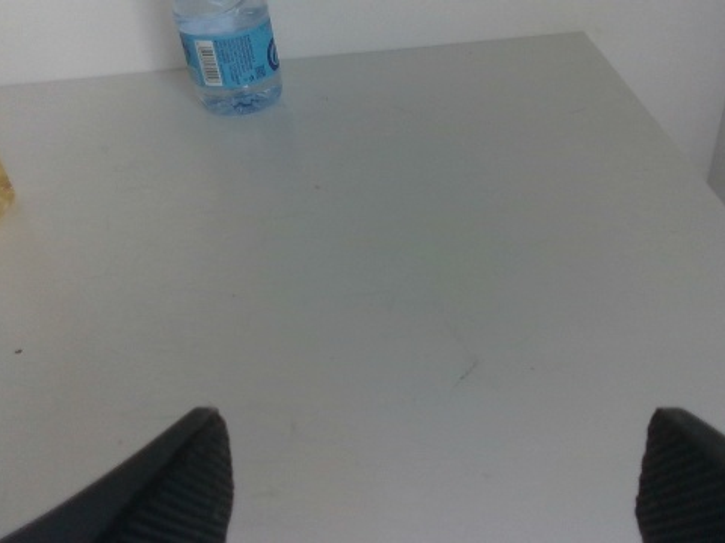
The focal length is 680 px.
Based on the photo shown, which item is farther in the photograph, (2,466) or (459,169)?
(459,169)

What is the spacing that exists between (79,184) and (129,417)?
0.723 ft

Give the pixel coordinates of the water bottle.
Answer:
(228, 55)

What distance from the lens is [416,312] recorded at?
1.084ft

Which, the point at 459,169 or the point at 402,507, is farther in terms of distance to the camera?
the point at 459,169

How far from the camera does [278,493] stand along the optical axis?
10.17 inches

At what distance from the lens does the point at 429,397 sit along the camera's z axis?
28.7 centimetres

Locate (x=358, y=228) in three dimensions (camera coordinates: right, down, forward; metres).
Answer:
(-0.002, -0.025, 0.392)

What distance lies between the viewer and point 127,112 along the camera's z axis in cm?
54.7

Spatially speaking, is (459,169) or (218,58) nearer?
(459,169)

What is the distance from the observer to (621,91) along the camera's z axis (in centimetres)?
49.9

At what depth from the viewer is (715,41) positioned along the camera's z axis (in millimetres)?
623

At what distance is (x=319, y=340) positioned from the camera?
32.3 centimetres

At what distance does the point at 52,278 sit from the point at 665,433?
35.3 cm

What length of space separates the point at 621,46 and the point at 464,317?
421 mm

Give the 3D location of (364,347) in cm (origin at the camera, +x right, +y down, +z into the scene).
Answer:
(0.1, 3.5, 31.5)

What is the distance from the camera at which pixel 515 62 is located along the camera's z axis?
56.2 centimetres

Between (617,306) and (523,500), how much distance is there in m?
0.116
